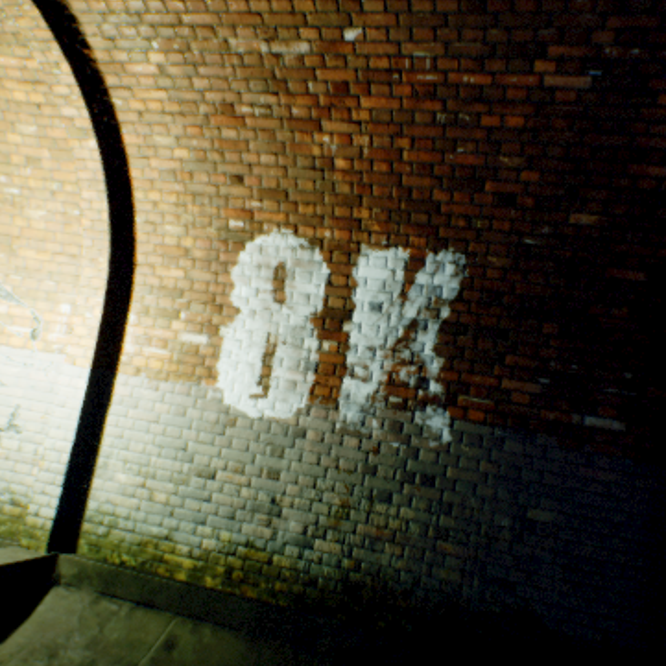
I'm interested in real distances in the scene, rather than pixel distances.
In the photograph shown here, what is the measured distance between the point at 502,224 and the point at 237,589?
11.6 ft

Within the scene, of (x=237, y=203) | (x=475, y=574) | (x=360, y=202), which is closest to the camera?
(x=475, y=574)

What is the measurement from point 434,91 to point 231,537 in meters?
3.75

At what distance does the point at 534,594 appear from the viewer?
415cm

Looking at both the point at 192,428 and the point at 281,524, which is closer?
the point at 281,524

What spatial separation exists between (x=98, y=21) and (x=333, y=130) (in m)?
1.86

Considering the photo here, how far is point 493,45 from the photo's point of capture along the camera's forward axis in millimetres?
3750

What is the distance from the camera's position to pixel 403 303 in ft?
15.6

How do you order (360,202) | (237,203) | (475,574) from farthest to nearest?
(237,203) → (360,202) → (475,574)

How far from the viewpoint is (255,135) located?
4.74 m

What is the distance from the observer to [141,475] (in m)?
5.16

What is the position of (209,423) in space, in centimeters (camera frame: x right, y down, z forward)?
(-104, 78, 509)

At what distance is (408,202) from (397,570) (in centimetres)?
284

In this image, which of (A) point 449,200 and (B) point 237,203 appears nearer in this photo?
(A) point 449,200

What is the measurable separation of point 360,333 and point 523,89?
7.03 ft

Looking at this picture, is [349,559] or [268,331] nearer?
[349,559]

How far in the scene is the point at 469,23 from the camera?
3.69m

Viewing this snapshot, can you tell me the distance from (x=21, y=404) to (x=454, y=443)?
3.93 meters

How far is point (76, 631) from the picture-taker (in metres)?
4.49

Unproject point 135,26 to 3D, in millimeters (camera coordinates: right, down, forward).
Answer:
(-1411, -2208, 4429)

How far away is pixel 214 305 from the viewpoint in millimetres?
5239

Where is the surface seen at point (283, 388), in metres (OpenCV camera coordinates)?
(-0.40, 0.47, 4.97)

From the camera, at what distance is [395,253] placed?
473cm
